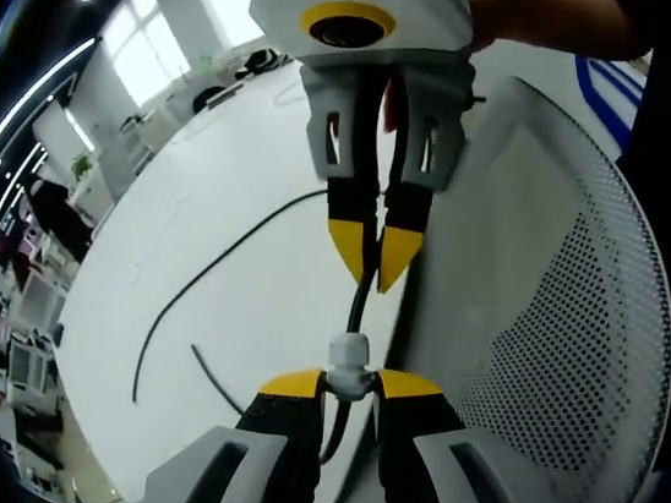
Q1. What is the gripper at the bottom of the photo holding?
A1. It is holding a small white fitting with a black cable running through it.

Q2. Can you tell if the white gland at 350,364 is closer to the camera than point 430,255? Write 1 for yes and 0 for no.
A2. 1

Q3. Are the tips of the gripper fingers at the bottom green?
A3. No, they are yellow.

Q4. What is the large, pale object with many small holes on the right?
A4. A perforated basket or bin

